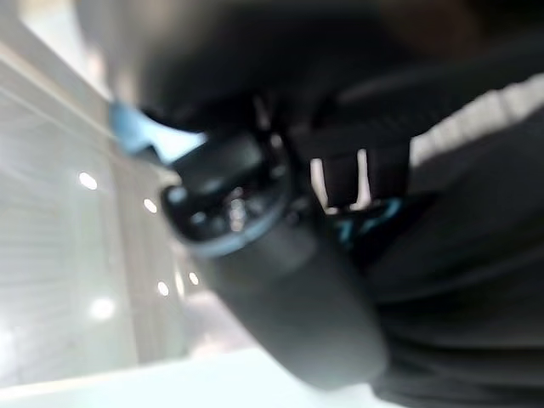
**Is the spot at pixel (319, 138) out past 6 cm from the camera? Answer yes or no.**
Yes

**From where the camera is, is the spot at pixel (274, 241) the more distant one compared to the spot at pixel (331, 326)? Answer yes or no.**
No

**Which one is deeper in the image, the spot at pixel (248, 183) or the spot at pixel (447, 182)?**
The spot at pixel (447, 182)

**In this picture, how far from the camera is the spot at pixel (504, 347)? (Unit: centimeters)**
Around 9.6 cm

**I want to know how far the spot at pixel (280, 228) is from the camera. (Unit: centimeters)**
Around 7.6 cm

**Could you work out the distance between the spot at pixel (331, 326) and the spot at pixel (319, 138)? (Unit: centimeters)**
Around 7.1 cm

